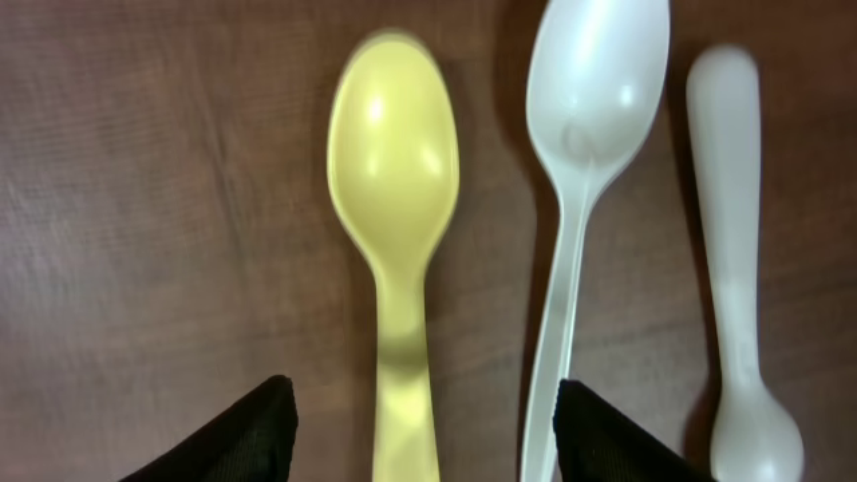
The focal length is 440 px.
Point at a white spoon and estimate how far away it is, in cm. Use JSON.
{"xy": [603, 40], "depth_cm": 11.0}
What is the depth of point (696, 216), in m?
0.137
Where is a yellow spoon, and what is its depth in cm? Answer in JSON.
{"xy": [391, 141], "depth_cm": 10.4}
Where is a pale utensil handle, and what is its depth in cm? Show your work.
Pixel: (552, 363)
Edge pixels: (539, 342), (571, 347)
Apparent size = sqrt((571 - 539)**2 + (347 - 342)**2) = 32 px
Physical size ~ 1.0 cm
Distance = focal length * physical size / apparent size = 440 * 1.0 / 32 = 13.8 cm
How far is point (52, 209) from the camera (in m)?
0.106
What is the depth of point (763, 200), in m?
0.141
